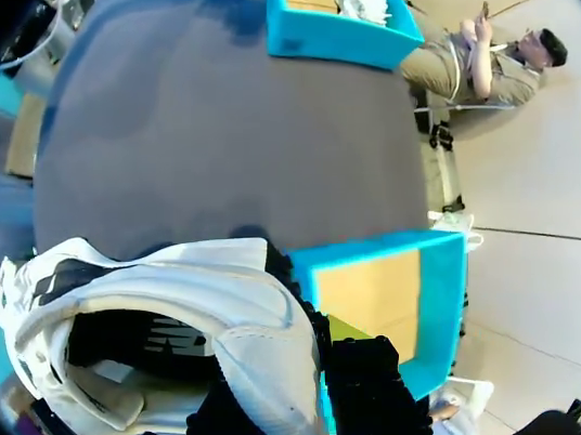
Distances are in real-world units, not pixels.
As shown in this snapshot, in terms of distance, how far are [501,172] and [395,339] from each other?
4.257 feet

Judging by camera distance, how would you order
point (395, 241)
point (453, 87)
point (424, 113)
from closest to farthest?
point (395, 241) → point (453, 87) → point (424, 113)

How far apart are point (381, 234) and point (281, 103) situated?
0.330 metres

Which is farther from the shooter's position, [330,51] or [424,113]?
[424,113]

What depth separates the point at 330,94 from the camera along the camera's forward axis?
1.374 ft

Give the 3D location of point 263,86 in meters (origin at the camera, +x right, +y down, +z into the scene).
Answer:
(-0.056, -0.259, 0.393)

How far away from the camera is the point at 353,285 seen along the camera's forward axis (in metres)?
0.430

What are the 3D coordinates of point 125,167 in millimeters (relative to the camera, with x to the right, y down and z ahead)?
(-318, -101, 346)

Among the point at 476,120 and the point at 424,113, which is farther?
the point at 424,113

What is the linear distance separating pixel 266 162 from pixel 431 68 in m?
0.914

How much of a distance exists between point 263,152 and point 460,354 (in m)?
2.386

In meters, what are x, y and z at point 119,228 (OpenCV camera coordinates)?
(-0.327, 0.015, 0.346)

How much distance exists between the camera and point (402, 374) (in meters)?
0.419

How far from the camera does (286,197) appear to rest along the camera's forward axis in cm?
40.6

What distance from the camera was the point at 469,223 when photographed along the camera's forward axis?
114.7 centimetres

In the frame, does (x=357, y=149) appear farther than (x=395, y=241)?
Yes

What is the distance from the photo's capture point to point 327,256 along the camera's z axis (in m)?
0.314

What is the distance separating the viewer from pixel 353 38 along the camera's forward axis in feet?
1.093

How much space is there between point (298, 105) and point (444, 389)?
5.474 feet

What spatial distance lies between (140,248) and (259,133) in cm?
30.5

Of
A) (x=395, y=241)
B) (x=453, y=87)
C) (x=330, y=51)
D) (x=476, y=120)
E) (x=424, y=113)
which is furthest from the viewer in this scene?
(x=424, y=113)

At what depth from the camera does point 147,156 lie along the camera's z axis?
0.356 meters

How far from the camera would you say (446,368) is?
0.343m
